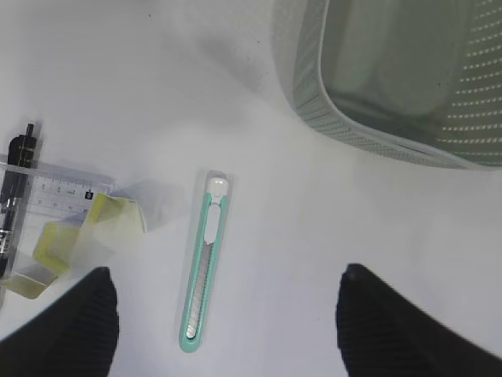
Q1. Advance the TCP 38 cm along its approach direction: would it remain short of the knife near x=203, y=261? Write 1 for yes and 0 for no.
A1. 0

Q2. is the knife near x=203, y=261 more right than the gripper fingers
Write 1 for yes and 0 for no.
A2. 0

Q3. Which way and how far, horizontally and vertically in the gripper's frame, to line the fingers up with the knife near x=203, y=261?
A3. left: 1.3 cm, down: 10.1 cm

